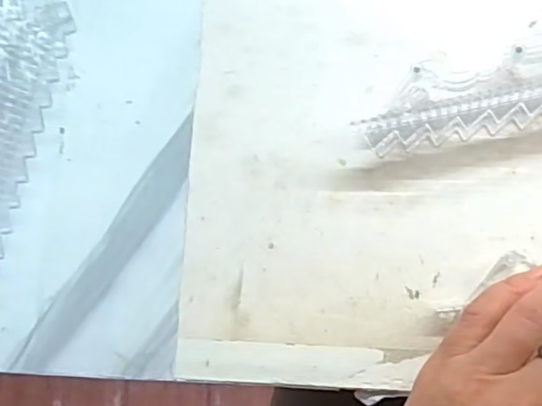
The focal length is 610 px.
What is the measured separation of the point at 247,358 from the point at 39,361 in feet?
0.379

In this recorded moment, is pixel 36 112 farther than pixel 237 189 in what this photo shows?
Yes

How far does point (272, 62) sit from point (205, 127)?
2.03 inches

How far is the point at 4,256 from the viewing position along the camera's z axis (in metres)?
0.368

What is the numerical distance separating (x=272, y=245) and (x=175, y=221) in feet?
0.181

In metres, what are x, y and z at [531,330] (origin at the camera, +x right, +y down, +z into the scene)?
(0.106, 0.052, 0.232)

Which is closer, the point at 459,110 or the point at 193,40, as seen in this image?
the point at 459,110

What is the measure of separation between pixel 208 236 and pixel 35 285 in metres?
0.102

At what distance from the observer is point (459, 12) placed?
1.029 feet

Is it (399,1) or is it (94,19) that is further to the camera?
(94,19)

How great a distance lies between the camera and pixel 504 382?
0.761 feet

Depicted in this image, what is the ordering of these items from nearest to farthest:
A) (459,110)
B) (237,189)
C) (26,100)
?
(459,110), (237,189), (26,100)

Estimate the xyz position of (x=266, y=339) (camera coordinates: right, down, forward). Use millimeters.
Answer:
(0, 71, 321)

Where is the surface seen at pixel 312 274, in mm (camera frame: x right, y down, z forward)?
(23, 37, 318)

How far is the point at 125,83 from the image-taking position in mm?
362

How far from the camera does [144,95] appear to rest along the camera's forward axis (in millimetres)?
358

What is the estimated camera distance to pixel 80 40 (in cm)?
37.2

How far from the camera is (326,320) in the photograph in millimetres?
313

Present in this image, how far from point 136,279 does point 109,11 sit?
154 millimetres

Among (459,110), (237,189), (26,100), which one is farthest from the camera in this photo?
(26,100)

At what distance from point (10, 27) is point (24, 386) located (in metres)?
0.964

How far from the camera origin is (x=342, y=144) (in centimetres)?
32.2

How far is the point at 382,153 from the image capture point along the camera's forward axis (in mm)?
315
